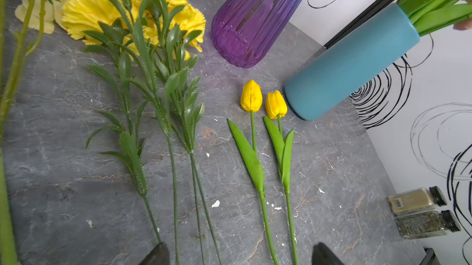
Where would you grab the blue vase seen at 359,56, its left or right side, to pull it in toward the middle of the image?
(A) right (B) left
(B) left

Using only one horizontal arrow key, which one, right or left, walks a crosshair from the green stem seen at 263,201 onto the blue vase seen at 359,56?
(A) left (B) right
(B) right

If the items were numbered upward starting from the bottom of the picture, which of the purple vase seen at 251,19 or the green stem seen at 263,201 gets the larger number?
(A) the green stem (B) the purple vase
(B) the purple vase

